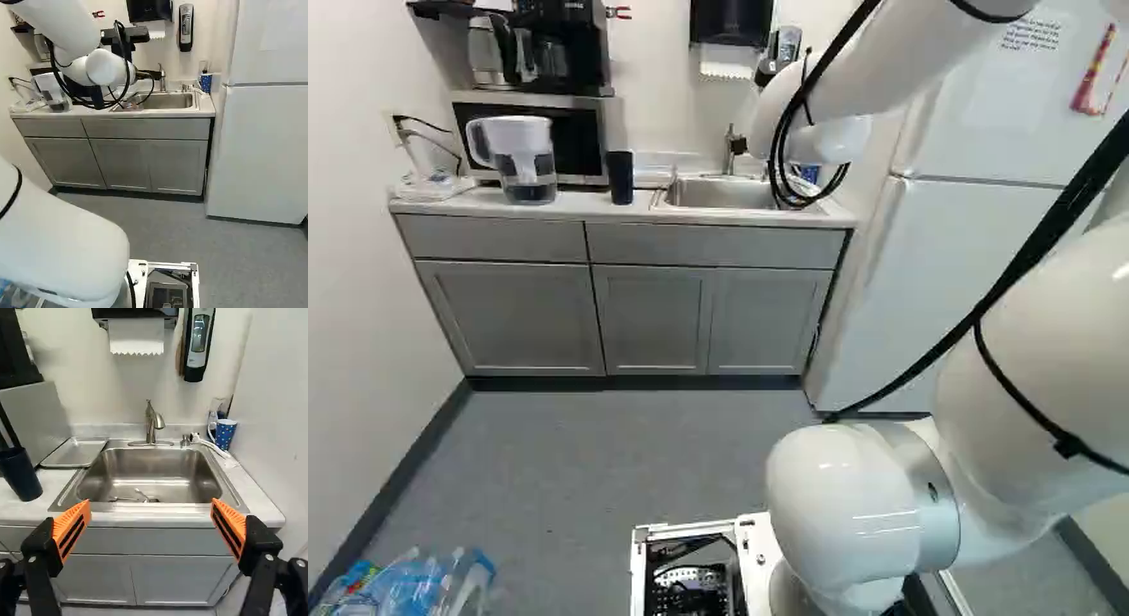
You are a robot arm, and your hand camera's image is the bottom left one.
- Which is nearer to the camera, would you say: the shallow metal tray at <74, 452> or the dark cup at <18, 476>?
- Looks like the dark cup.
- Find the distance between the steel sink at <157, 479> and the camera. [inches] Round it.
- Close to 36in.
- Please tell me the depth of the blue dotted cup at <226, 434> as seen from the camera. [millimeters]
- Estimated at 743mm.
